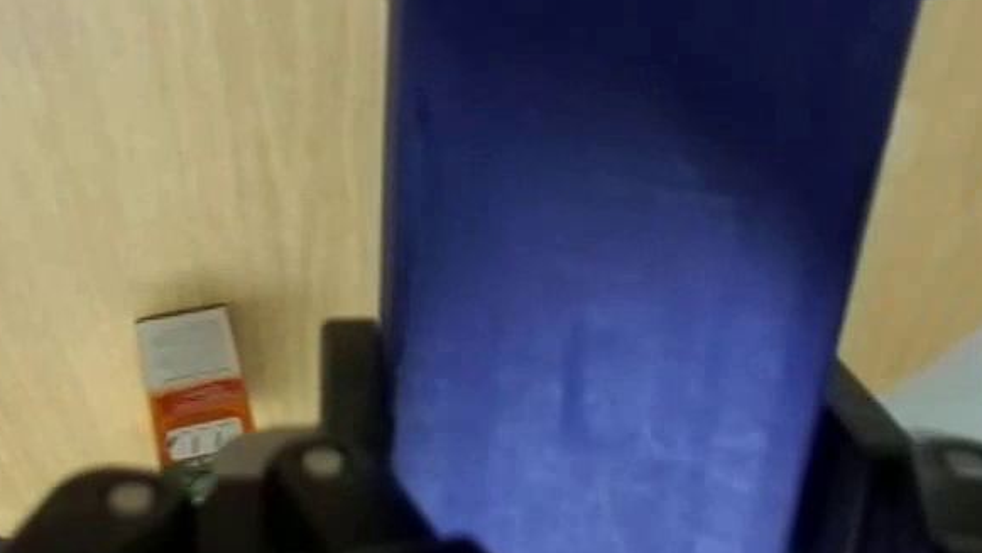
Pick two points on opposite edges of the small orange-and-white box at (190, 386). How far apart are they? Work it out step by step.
Physical span ~ 4.8 cm
Edge pixels: (148, 396), (242, 375)
Span in the image = sqrt((242 - 148)**2 + (396 - 375)**2) = 96 px
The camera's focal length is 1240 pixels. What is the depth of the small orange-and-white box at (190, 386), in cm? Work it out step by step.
Distance from the camera = focal length * physical span / span in the image = 1240 * 4.8 / 96 = 62.0 cm
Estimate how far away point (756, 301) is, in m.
0.135
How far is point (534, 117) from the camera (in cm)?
12.7
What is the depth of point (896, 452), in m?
0.130
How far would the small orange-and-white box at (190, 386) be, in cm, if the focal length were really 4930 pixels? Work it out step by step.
Distance from the camera = focal length * physical span / span in the image = 4930 * 4.8 / 96 = 246.5 cm
